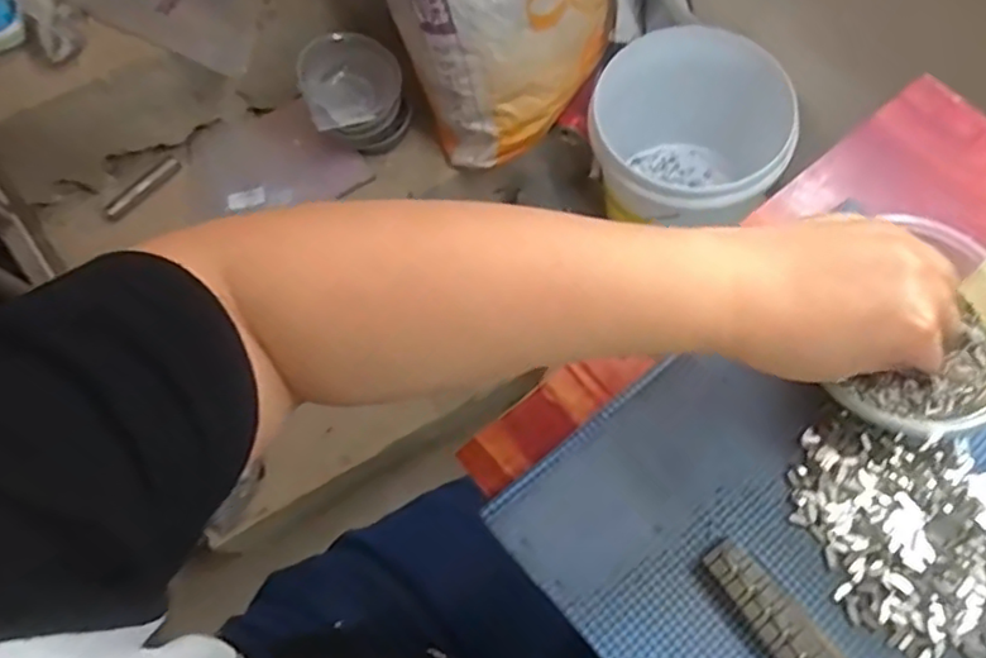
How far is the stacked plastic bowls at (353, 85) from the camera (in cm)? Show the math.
Opposite edges: (356, 33), (357, 152)
Real span ≈ 16.0 cm
Span in the image = √((357 - 356)² + (152 - 33)²) = 119 px
Focal length ≈ 720 px
Distance = focal length × real span / span in the image = 720 × 16.0 / 119 = 96.8 cm
